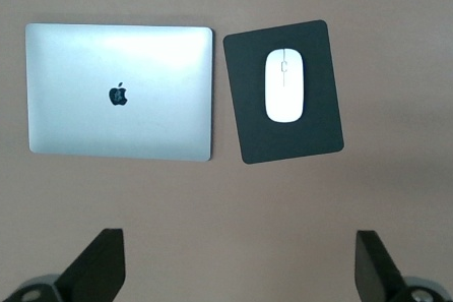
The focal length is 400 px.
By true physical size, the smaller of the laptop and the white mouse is the white mouse.
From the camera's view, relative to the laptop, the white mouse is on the right.
